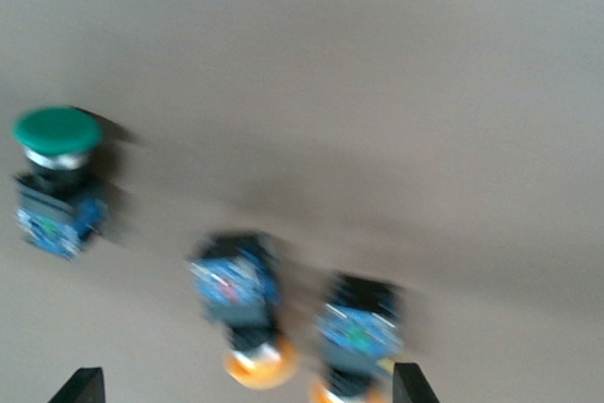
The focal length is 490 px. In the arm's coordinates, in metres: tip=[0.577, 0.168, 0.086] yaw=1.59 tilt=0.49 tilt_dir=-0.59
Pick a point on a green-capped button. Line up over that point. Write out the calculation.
Green-capped button: pixel (53, 132)
Spot straight below the gripper: (317, 225)
Error right in the picture: about -0.130 m
Error up in the picture: about 0.048 m
Picture right, in the arm's axes = (cos(yaw), sin(yaw)) = (cos(1.59), sin(1.59)) = (-0.019, 1.000)
Picture up, in the arm's axes = (-sin(yaw), cos(yaw)) = (-1.000, -0.019)
Move = error right * picture right + error up * picture up = -0.130 * (-0.019, 1.000) + 0.048 * (-1.000, -0.019) = (-0.046, -0.131) m
New position = tip + move = (0.577, 0.168) + (-0.046, -0.131) = (0.531, 0.037) m
Distance to move = sqrt((-0.046)^2 + (-0.131)^2) = 0.139 m
Lined up before the move (within 0.02 m)? 0.139 >= 0.02, so no
